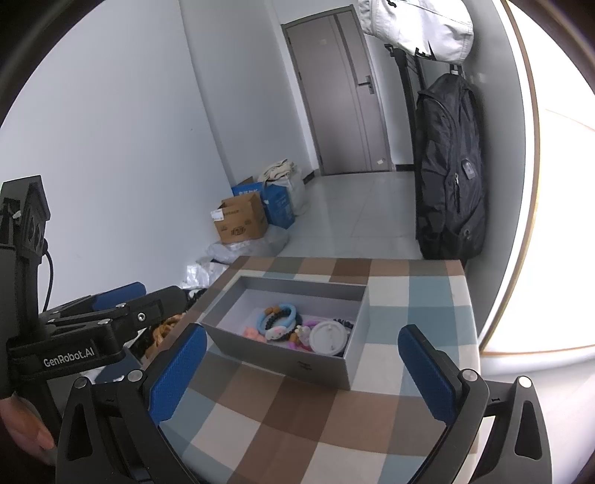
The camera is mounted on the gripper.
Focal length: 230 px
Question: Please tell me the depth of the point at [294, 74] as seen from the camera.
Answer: 191.1 centimeters

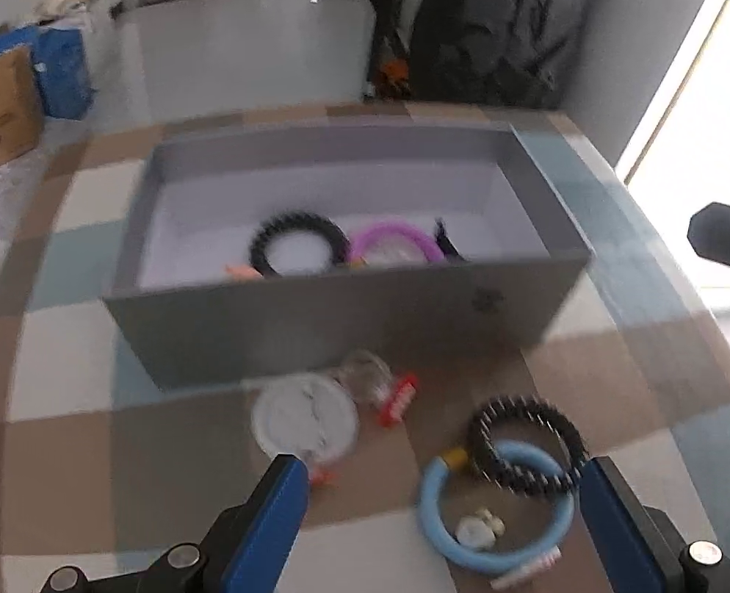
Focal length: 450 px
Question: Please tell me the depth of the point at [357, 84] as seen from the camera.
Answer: 124.0 centimeters

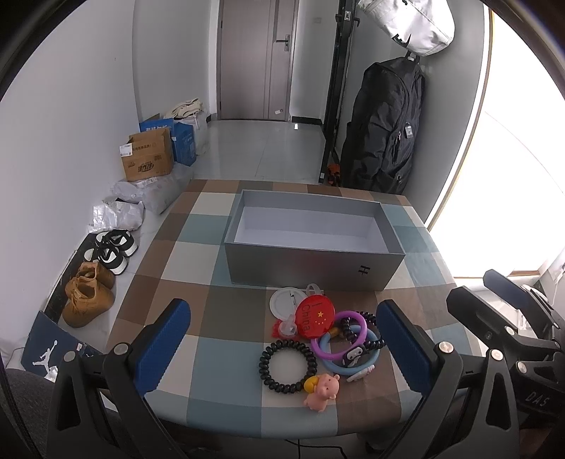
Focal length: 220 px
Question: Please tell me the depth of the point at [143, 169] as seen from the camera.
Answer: 91.9 centimeters

